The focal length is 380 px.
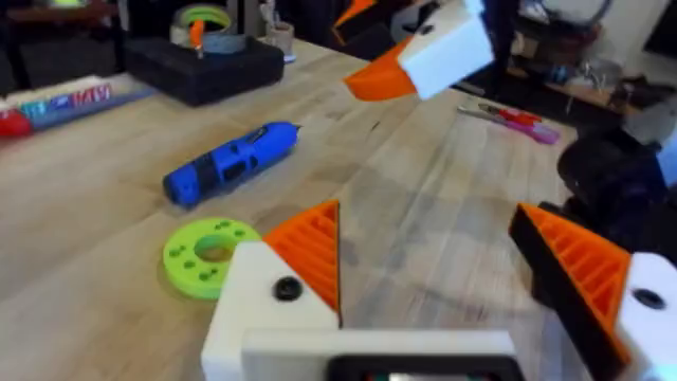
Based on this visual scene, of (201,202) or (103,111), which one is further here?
(103,111)

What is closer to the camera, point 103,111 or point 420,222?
point 420,222

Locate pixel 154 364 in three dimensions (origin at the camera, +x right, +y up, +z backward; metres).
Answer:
(-0.129, -0.122, -0.276)

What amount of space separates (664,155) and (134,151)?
0.560 metres

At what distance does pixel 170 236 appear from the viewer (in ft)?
1.244

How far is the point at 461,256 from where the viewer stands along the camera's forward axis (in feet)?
1.425

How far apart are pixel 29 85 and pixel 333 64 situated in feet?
1.981

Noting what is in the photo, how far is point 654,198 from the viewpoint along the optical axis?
354 millimetres

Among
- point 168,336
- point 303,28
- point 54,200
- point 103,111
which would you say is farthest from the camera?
point 303,28

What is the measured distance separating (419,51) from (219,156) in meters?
0.275

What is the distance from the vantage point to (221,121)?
0.593 meters

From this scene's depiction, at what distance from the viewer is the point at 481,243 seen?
1.512 ft

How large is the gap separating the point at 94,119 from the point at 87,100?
0.038 m

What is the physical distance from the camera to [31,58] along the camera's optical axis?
2.568 meters

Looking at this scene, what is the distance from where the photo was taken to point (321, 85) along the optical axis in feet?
2.596

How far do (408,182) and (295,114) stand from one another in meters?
0.238

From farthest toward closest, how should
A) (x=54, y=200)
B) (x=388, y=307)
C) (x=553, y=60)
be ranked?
1. (x=553, y=60)
2. (x=54, y=200)
3. (x=388, y=307)

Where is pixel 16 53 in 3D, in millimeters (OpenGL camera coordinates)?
(-556, 245, -671)

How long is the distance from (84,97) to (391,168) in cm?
44.9

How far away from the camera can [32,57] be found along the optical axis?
2.584m

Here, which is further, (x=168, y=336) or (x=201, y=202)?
(x=201, y=202)

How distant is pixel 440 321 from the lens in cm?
35.7

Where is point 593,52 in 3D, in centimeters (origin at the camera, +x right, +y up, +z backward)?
(135.4, 74.4, -201.7)
